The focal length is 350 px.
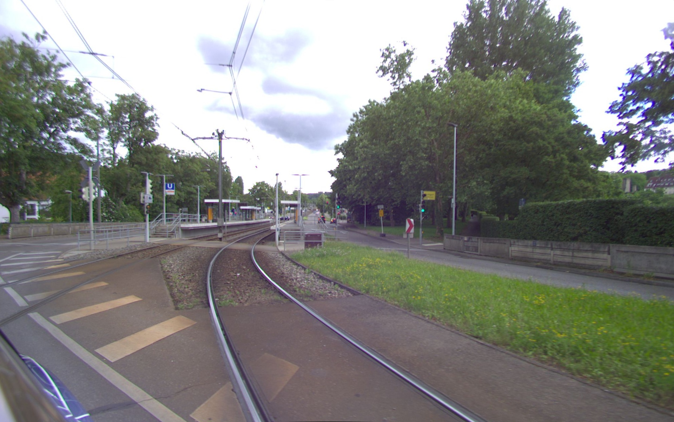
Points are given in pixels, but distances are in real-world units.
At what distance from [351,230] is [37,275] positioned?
45.2 meters

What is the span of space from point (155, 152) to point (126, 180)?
502 centimetres

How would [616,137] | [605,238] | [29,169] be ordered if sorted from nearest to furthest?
[616,137] → [605,238] → [29,169]

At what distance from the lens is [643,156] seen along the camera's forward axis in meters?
16.3

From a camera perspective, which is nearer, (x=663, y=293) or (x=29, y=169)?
(x=663, y=293)

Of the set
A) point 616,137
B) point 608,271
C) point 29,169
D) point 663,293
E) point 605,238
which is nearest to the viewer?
point 663,293

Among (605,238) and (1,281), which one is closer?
(1,281)

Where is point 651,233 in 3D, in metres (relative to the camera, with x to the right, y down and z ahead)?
(12.08, 0.87, 13.25)

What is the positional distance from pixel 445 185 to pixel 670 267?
19176 mm

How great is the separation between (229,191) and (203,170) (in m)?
7.20

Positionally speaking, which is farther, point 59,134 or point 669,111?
point 59,134

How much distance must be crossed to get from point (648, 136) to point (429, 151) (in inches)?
563

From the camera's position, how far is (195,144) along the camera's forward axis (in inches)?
983

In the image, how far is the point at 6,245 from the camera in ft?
55.0

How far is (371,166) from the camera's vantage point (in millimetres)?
28203

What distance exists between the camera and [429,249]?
21391mm

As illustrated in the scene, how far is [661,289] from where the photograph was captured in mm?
9647

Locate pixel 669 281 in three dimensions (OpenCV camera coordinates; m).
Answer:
(9.49, 1.94, 9.84)

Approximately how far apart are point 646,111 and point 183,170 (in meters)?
62.0

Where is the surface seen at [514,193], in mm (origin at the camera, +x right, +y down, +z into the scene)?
(12648, -1067, 24318)

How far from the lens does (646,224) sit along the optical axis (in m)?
13.4

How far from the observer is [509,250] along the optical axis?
50.5 ft

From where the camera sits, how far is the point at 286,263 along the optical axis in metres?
11.8
